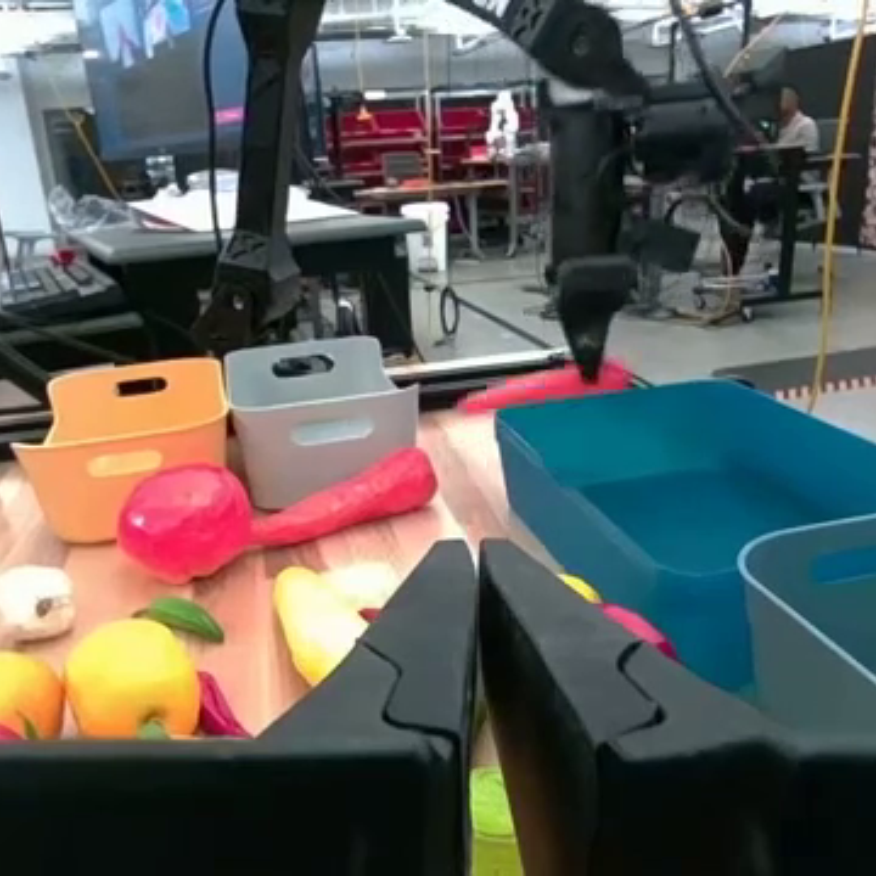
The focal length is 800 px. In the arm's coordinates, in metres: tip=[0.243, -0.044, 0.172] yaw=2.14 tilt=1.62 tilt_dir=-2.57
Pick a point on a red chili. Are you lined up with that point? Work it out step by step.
Red chili: pixel (220, 721)
Going straight down, the gripper lands: below the image
Gap right in the image: about -0.102 m
Gap up in the image: about 0.199 m
Image right, in the arm's axes = (cos(yaw), sin(yaw)) = (cos(2.14), sin(2.14)) = (-0.539, 0.842)
Image up, in the arm's axes = (-sin(yaw), cos(yaw)) = (-0.842, -0.539)
Move = gap right * image right + gap up * image up = -0.102 * (-0.539, 0.842) + 0.199 * (-0.842, -0.539) = (-0.113, -0.193) m
Target = tip + move = (0.243, -0.044) + (-0.113, -0.193) = (0.130, -0.237) m
Distance to move = sqrt((-0.113)^2 + (-0.193)^2) = 0.224 m
Lined up (within 0.02 m)? 0.224 >= 0.02, so no
